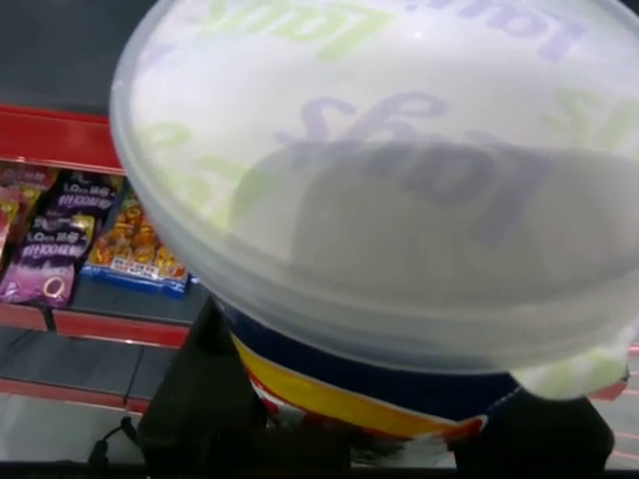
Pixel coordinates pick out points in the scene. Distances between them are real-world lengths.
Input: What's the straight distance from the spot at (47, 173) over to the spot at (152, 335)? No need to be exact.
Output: 36 centimetres
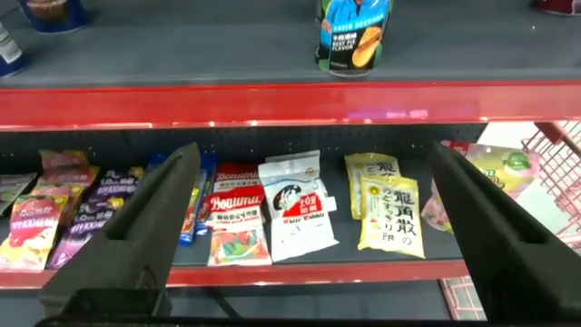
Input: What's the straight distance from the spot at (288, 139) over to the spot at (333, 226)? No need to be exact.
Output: 24 centimetres
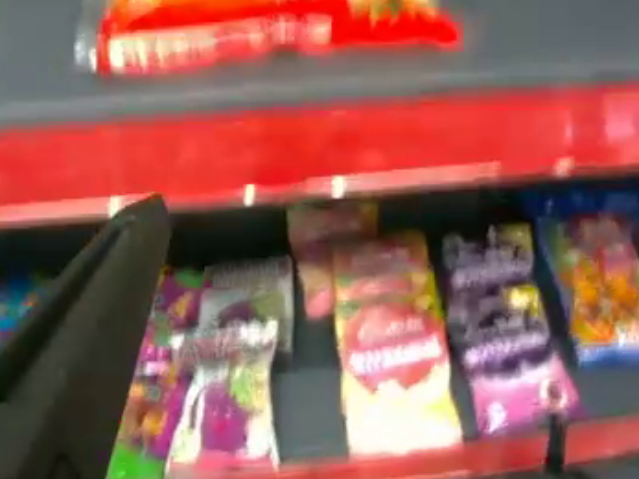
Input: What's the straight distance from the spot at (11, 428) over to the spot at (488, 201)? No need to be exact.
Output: 71 centimetres
